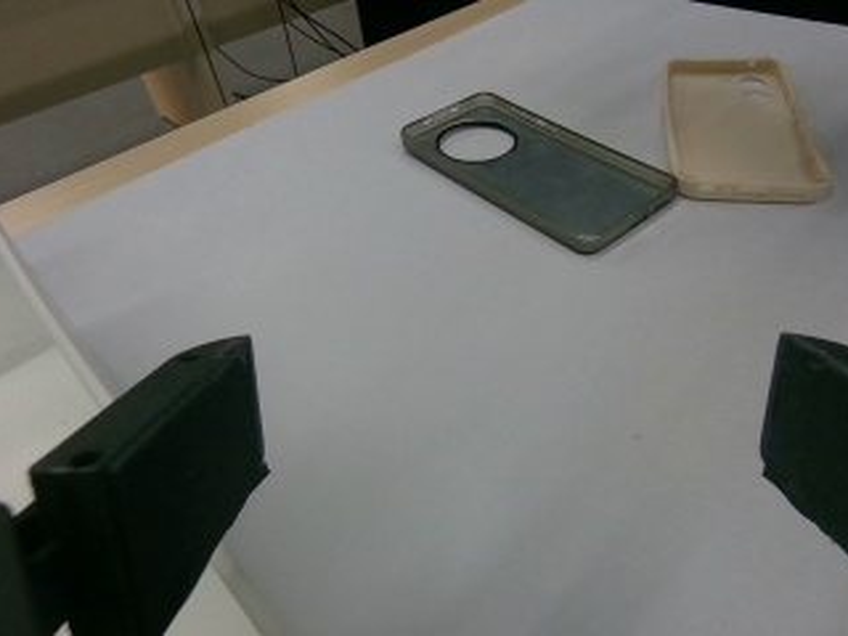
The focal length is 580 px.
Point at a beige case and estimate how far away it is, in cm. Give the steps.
Pixel: (745, 157)
Opposite edges: (669, 129), (806, 129)
Apparent span = 806 - 669 = 137 px
Real span ~ 8.1 cm
Depth = focal length * real span / apparent span = 580 * 8.1 / 137 = 34.3 cm
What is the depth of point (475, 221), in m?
0.320
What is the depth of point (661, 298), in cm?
26.7
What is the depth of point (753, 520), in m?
0.189
